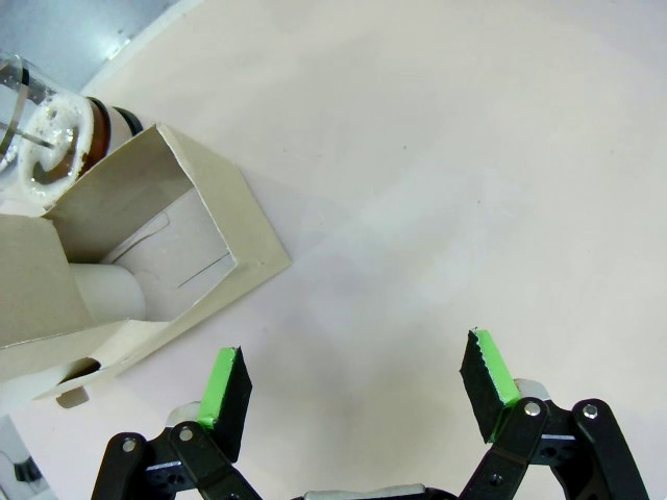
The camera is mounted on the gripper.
**Question:** Find the depth of the dark brown drink at column 101, row 128.
**Answer:** 0.188 m

**Question:** How far into the scene is pixel column 444, row 402, counting from the camera?
**Answer:** 0.227 m

**Question:** Any idea how far pixel column 55, row 161 is from the dark brown drink at column 101, row 128?
**Answer:** 0.035 m

**Question:** From where this photo was taken, how far away is pixel column 316, row 49?
**Answer:** 0.252 m

**Question:** Pixel column 75, row 410 from pixel column 573, row 225, distance?
**Answer:** 0.434 m

**Question:** In this picture, how far from the camera is pixel column 140, row 392?
**Answer:** 0.259 m

**Question:** Estimate depth: pixel column 75, row 410.
**Answer:** 0.269 m

**Question:** camera distance: pixel column 573, row 225 less than pixel column 55, row 161?
**Answer:** no

